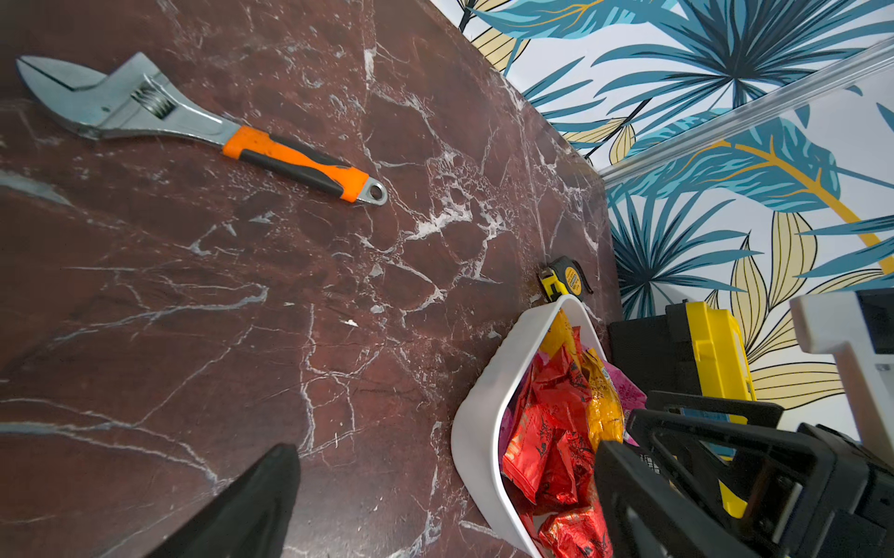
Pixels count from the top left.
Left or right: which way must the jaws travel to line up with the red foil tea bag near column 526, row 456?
right
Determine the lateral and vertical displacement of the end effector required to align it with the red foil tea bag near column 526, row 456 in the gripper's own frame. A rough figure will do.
right: 7 cm, down: 15 cm
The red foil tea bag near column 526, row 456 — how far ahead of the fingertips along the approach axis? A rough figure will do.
11 cm
